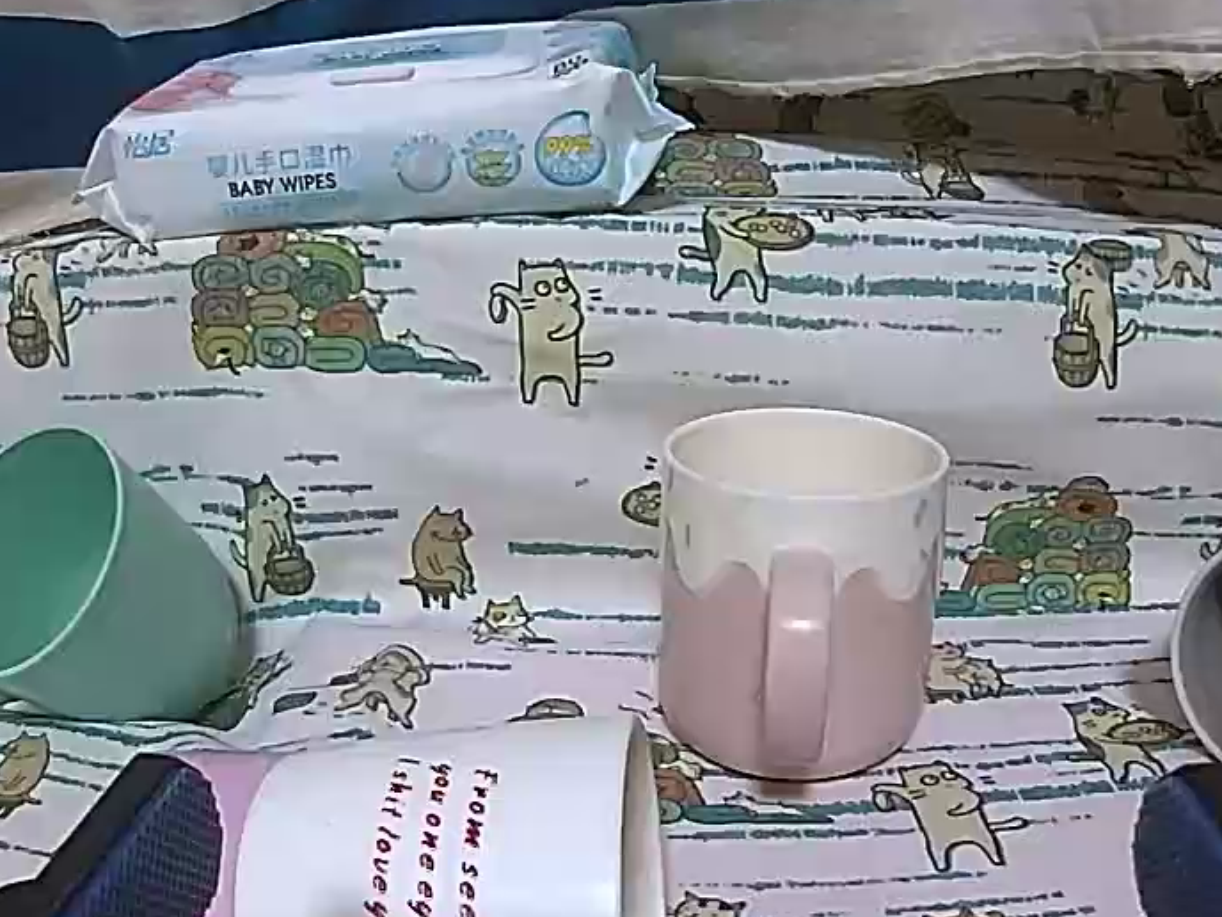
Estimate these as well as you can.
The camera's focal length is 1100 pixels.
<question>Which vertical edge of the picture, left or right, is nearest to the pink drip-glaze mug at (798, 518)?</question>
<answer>right</answer>
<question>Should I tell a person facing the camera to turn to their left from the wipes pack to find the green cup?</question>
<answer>no</answer>
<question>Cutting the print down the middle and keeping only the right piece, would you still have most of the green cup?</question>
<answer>no</answer>
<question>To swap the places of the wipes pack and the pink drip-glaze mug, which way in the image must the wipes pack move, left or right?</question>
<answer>right</answer>
